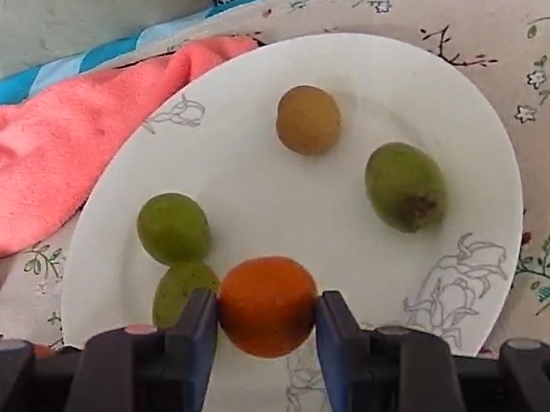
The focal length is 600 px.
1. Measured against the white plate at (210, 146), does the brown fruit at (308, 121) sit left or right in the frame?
Right
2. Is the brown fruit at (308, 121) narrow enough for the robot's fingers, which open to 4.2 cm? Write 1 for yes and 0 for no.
1
